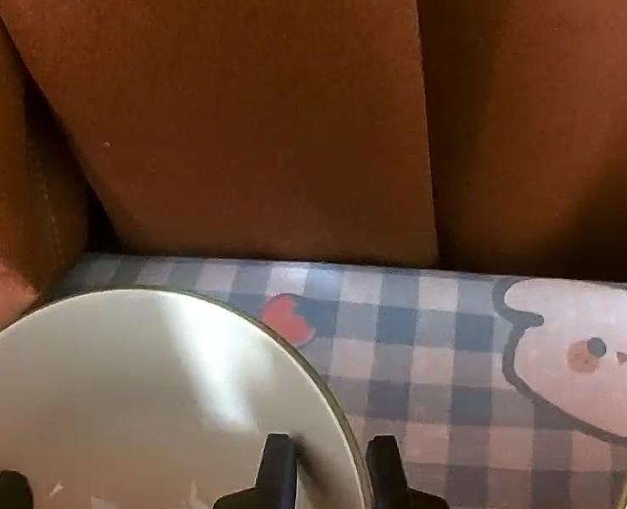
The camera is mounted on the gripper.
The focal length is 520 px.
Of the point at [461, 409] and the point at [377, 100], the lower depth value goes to the point at [377, 100].
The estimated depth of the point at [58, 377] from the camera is 13.3 centimetres.
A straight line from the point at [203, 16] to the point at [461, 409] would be 14.5 centimetres long.
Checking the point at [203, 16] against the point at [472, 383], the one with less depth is the point at [203, 16].
